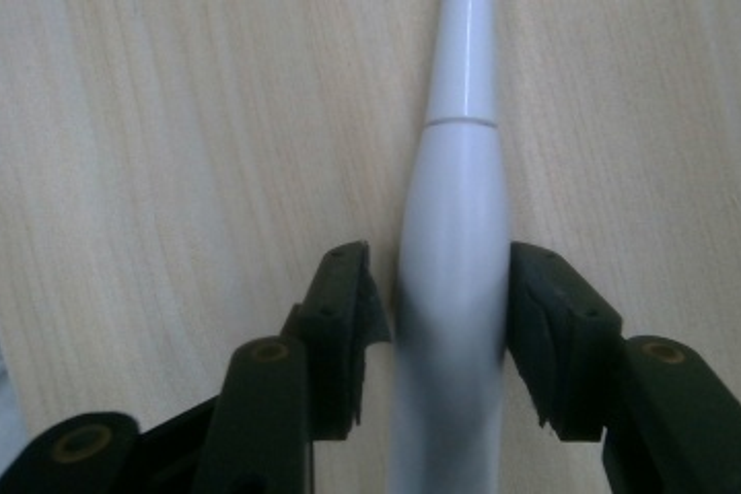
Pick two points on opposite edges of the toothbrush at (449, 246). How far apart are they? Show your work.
Real size ≈ 2.0 cm
Opposite edges: (401, 245), (506, 249)
Size in pixels = √((506 − 401)² + (249 − 245)²) = 105 px
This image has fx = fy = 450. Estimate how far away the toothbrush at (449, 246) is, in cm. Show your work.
Distance from the camera = focal length × real size ÷ size in pixels = 450 × 2.0 ÷ 105 = 8.6 cm
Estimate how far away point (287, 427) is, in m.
0.052
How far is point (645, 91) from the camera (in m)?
0.110
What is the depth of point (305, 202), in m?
0.113
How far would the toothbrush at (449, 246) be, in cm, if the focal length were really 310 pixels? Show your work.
Distance from the camera = focal length × real size ÷ size in pixels = 310 × 2.0 ÷ 105 = 5.9 cm
